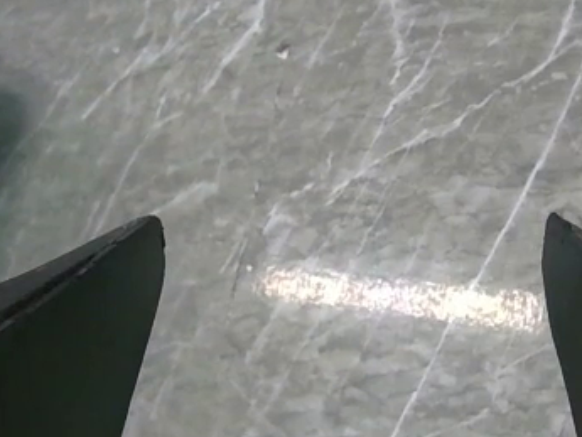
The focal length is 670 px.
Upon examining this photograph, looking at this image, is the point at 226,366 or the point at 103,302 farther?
the point at 226,366

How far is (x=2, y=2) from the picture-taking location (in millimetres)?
697

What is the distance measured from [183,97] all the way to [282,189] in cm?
13.2

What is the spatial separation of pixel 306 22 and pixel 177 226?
175mm

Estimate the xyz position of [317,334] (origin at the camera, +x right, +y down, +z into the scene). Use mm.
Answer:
(17, 69, 409)

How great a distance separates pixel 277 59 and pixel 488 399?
278 mm

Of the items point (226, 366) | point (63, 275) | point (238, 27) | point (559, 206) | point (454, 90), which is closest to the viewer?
point (63, 275)

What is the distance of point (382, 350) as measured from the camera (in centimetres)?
38.5

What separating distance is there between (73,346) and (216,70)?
1.390 feet

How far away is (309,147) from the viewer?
450 millimetres

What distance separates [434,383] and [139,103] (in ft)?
1.074

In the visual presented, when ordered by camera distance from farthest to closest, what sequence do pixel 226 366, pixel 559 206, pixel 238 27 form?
pixel 238 27, pixel 226 366, pixel 559 206

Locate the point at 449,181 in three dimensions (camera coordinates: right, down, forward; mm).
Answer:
(95, -22, 391)

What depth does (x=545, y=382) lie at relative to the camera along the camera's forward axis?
33.4cm

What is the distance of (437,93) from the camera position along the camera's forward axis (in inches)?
16.16

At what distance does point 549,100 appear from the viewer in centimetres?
37.1

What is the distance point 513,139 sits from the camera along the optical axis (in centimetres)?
37.7

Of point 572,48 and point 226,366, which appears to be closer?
point 572,48

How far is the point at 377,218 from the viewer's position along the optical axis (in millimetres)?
409

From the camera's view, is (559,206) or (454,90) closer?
(559,206)

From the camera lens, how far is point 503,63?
15.47 inches

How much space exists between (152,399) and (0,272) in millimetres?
198

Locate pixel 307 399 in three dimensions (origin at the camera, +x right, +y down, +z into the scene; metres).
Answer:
(0.011, 0.105, 0.401)
